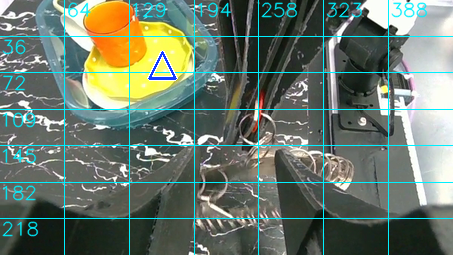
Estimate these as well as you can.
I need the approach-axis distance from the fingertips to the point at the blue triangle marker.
Approximately 34.7 cm.

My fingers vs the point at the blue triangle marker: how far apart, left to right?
About 15.0 cm to the left.

